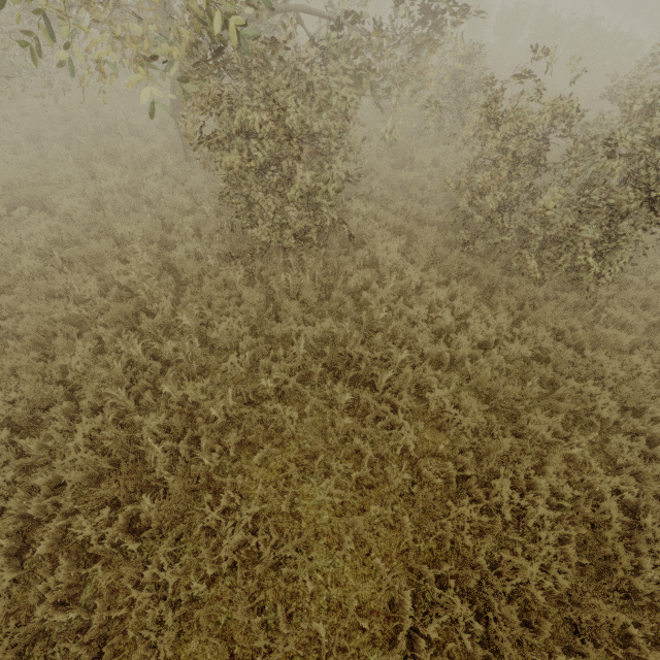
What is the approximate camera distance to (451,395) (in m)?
5.27

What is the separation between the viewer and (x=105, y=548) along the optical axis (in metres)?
4.02

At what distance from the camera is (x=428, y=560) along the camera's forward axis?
14.2 ft

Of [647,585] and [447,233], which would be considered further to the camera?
[447,233]

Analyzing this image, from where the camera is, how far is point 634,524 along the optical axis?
15.5 feet

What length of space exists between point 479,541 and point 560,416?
8.07 feet

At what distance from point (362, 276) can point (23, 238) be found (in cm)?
723

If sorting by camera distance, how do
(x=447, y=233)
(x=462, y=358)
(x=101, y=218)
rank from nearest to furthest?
(x=462, y=358)
(x=101, y=218)
(x=447, y=233)

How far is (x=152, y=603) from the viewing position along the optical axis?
3.79 m

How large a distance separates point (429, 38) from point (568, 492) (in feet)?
29.0

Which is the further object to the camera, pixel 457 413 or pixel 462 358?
pixel 462 358

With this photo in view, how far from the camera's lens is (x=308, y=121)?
4.73 meters

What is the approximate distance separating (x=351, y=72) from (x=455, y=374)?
5.75m

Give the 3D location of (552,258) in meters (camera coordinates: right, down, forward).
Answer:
(4.04, -1.30, 5.99)

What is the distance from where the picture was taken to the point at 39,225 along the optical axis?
7090 millimetres

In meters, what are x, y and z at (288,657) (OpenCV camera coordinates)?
(-0.47, 3.70, 3.73)

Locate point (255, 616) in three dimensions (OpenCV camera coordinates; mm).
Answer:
(-874, 3343, 3855)

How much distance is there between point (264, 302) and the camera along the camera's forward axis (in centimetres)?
662

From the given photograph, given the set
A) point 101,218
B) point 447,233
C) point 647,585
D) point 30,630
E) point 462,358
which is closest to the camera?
point 30,630

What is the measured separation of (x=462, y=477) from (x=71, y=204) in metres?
9.44

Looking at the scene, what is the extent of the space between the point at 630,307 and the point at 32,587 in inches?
420

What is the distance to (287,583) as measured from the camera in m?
4.11

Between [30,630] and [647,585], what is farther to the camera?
[647,585]
